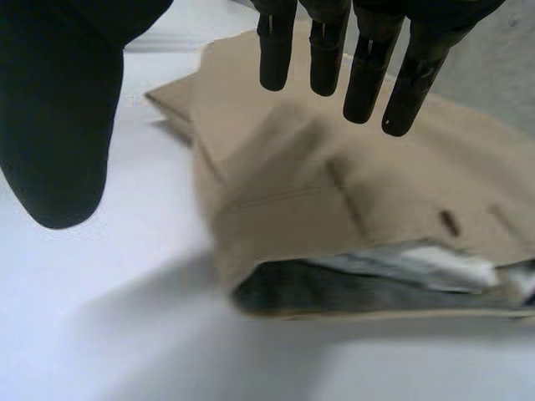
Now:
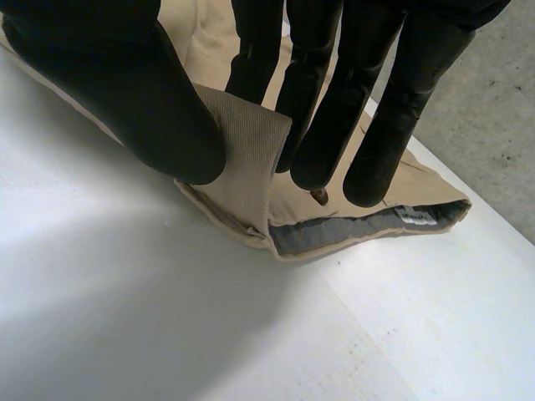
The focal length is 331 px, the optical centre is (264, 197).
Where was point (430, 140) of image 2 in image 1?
[458, 100]
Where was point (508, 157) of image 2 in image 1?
out of view
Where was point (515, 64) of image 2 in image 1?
out of view
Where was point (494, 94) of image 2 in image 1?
[517, 36]
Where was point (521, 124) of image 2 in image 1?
out of view
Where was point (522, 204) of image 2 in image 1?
out of view
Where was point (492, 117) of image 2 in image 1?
[521, 60]
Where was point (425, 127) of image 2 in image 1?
[449, 88]
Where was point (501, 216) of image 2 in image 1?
out of view
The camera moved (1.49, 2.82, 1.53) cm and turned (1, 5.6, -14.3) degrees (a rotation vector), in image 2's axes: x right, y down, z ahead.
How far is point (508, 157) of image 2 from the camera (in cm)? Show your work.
In image 1: out of view, so can't triangulate
Depth ≈ 56.9 cm
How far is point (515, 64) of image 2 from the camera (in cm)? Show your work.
In image 1: out of view, so can't triangulate
Depth ≈ 54.8 cm
